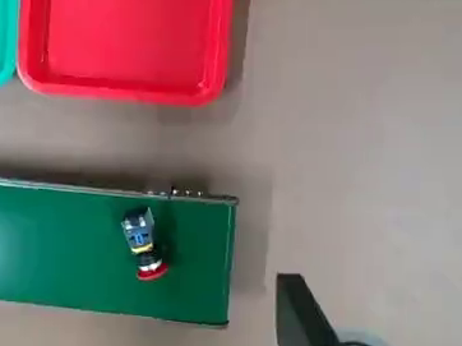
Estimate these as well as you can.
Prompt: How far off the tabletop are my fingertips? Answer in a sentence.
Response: To bring its tips level with the tabletop, the hand must descend 49.2 centimeters.

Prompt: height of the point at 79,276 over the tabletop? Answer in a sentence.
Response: Measured up from the tabletop, the point at 79,276 is at 6.9 centimeters.

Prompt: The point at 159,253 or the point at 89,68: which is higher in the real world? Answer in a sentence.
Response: The one that's higher is the point at 159,253.

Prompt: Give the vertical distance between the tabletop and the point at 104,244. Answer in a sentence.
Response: Relative to the tabletop, the height of the point at 104,244 is 6.8 centimeters.

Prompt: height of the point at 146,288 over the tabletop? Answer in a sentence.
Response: Measured up from the tabletop, the point at 146,288 is at 6.9 centimeters.

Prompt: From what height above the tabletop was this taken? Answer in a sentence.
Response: The camera is 64.0 centimeters above the tabletop.

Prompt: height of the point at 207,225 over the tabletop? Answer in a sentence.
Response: Measured up from the tabletop, the point at 207,225 is at 6.8 centimeters.

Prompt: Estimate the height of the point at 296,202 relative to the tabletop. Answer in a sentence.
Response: The point at 296,202 is 0.0 centimeters above the tabletop.

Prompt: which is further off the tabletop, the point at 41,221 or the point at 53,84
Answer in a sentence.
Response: Of the point at 41,221 and the point at 53,84, the point at 41,221 is higher.

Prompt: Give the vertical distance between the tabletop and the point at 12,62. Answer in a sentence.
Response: Relative to the tabletop, the height of the point at 12,62 is 2.6 centimeters.

